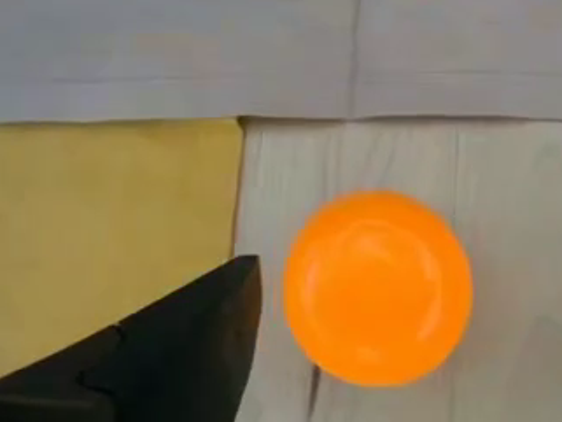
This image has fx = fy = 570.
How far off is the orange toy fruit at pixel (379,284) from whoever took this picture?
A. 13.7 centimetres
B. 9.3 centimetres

A

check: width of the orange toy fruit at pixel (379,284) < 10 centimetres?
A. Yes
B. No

A

